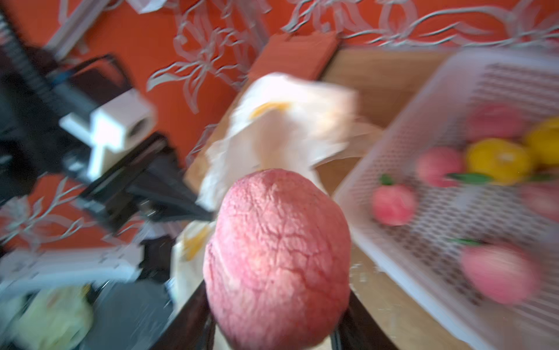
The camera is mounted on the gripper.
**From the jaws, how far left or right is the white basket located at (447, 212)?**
288 mm to the right

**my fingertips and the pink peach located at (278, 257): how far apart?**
41 mm

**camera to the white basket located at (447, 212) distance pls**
326 mm

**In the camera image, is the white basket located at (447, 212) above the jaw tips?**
yes

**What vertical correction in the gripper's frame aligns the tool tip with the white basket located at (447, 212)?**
115 mm down

